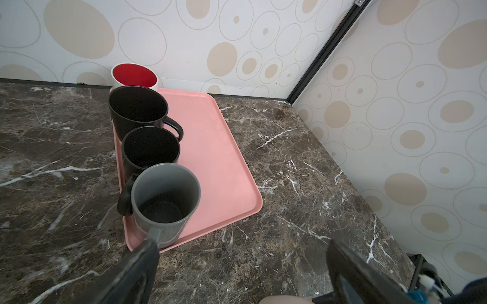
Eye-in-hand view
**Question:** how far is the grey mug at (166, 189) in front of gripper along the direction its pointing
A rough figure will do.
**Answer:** Around 162mm

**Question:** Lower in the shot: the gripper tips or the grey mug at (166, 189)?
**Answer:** The gripper tips

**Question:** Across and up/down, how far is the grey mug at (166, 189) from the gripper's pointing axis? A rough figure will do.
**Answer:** 119mm left, 87mm down

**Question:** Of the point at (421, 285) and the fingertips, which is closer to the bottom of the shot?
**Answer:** The point at (421, 285)

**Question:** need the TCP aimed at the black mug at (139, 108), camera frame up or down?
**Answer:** Up

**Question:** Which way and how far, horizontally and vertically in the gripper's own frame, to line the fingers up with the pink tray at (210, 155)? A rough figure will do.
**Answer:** 71mm left, 108mm down

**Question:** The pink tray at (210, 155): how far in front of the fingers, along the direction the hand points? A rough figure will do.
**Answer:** Around 310mm

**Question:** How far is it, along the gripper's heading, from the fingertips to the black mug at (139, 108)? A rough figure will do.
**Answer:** Around 267mm

